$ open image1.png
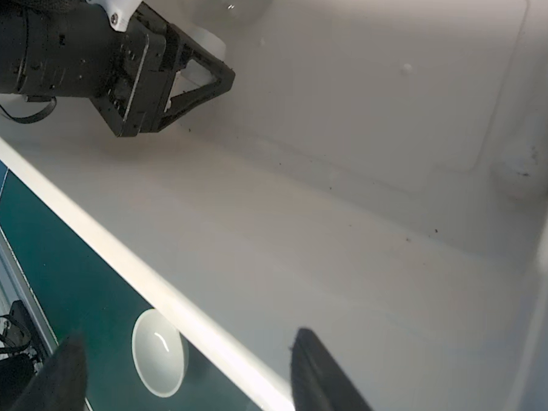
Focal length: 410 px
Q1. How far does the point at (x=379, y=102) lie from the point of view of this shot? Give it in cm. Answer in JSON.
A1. {"estimate_cm": 28.4}

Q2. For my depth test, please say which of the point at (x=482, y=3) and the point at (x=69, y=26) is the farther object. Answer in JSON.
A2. {"estimate": "point at (x=482, y=3)"}

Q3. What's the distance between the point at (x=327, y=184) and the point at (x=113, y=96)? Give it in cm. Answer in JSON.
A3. {"estimate_cm": 16.0}

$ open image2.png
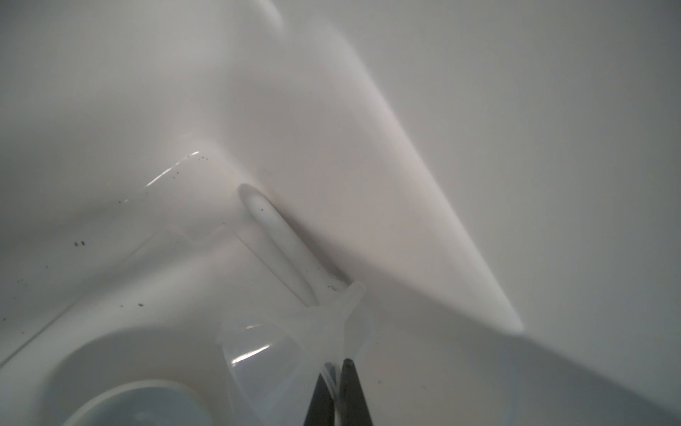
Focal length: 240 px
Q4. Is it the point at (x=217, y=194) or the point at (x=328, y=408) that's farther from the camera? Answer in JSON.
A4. {"estimate": "point at (x=217, y=194)"}

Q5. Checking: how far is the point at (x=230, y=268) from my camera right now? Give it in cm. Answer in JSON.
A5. {"estimate_cm": 15.0}

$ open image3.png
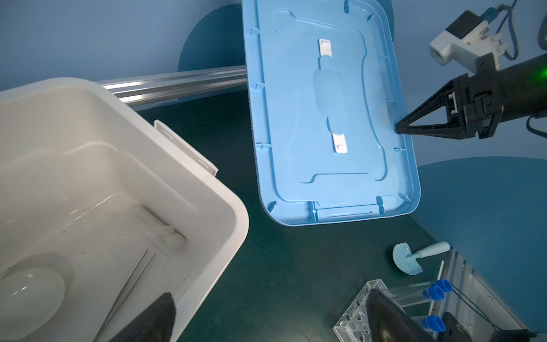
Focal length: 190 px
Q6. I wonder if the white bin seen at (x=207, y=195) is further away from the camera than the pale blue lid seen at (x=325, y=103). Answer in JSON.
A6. {"estimate": false}

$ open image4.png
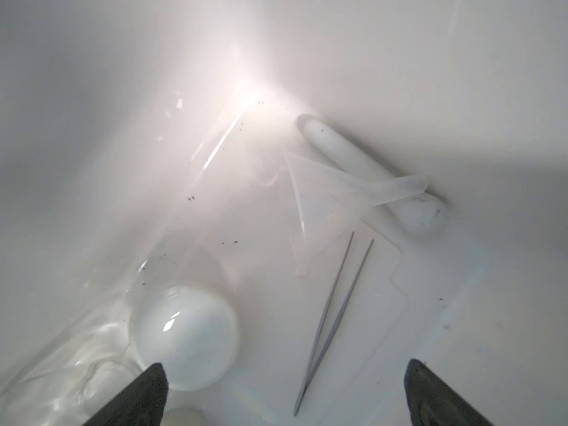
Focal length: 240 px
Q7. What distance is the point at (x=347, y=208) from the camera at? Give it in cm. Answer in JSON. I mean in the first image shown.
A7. {"estimate_cm": 29.8}

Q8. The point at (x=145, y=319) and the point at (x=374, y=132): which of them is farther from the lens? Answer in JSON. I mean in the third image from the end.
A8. {"estimate": "point at (x=145, y=319)"}

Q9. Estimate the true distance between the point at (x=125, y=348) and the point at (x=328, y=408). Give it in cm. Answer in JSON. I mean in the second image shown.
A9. {"estimate_cm": 12.2}

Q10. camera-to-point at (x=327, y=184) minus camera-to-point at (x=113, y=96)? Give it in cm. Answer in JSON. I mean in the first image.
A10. {"estimate_cm": 8.7}

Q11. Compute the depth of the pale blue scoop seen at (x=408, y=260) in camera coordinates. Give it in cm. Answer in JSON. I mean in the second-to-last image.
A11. {"estimate_cm": 47.9}

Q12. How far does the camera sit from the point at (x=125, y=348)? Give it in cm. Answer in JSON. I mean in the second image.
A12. {"estimate_cm": 12.6}

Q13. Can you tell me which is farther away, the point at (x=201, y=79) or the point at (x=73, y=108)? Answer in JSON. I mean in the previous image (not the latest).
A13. {"estimate": "point at (x=201, y=79)"}

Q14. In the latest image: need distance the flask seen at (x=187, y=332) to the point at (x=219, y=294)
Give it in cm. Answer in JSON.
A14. {"estimate_cm": 3.3}

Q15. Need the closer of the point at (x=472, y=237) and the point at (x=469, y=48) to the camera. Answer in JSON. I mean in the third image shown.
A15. {"estimate": "point at (x=469, y=48)"}

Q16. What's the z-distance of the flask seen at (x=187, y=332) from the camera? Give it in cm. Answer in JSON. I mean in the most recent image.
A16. {"estimate_cm": 15.8}

